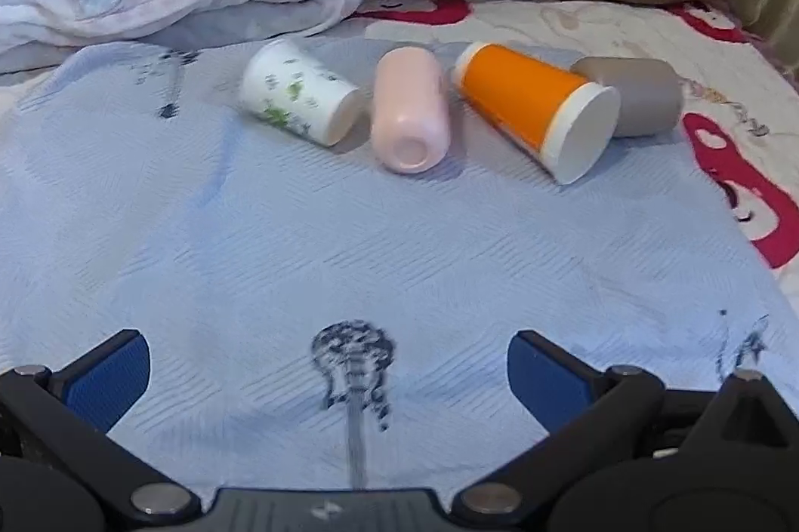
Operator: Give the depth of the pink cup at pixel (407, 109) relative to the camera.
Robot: around 41.2 centimeters
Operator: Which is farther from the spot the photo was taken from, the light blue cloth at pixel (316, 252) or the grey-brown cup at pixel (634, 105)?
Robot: the grey-brown cup
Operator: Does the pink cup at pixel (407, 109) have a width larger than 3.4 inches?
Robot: no
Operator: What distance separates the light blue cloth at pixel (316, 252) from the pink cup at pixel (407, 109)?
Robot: around 12.7 centimeters
